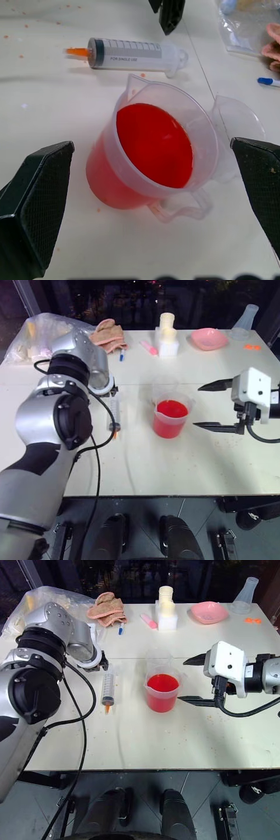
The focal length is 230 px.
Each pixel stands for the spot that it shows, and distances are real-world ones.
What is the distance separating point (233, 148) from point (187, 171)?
100 mm

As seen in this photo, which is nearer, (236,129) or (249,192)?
(249,192)

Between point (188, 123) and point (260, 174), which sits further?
point (188, 123)

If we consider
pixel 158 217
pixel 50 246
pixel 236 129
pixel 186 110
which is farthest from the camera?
pixel 236 129

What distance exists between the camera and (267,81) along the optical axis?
463 mm

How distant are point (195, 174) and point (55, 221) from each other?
0.470ft

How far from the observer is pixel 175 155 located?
0.207 metres

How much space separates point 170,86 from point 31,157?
0.461 ft

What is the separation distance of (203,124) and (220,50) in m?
0.317

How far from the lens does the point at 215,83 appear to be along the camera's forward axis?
406mm

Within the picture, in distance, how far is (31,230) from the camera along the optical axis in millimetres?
61

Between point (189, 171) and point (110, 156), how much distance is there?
74 millimetres

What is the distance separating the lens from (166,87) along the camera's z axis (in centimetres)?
19.2

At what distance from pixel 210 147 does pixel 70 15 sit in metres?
0.280

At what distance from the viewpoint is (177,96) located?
19.8 centimetres

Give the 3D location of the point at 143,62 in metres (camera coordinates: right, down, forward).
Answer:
(0.005, -0.106, 0.315)

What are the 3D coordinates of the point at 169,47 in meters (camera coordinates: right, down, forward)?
(0.041, -0.132, 0.335)

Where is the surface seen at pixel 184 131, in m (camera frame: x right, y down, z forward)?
(0.041, -0.007, 0.218)

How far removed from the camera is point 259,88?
0.456m

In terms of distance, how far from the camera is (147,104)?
0.203m

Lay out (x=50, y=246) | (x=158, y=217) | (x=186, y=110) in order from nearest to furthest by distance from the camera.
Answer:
(x=50, y=246), (x=186, y=110), (x=158, y=217)

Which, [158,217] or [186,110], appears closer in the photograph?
[186,110]

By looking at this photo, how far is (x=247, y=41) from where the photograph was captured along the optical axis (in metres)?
0.500
